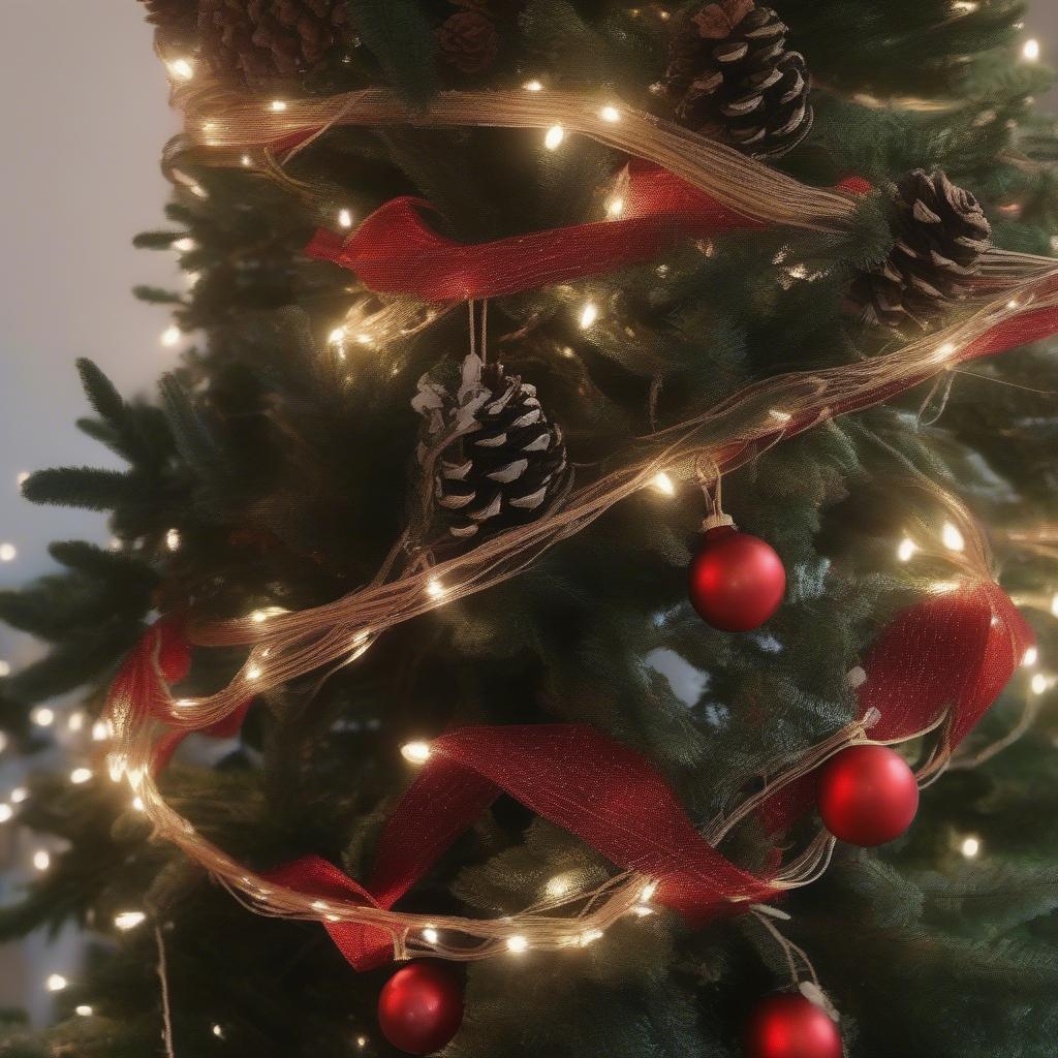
Q: How far away from the viewer does the pinecone seen at column 490, row 448 sit?
A: About 660 mm
Q: How wide does the pinecone seen at column 490, row 448 measure?
A: About 82 mm
Q: In the real world, how wide is the red bauble seen at column 867, row 795?
A: About 60 mm
Q: how far away is the red bauble seen at column 867, row 795 from the camera in this shot
A: About 664 mm
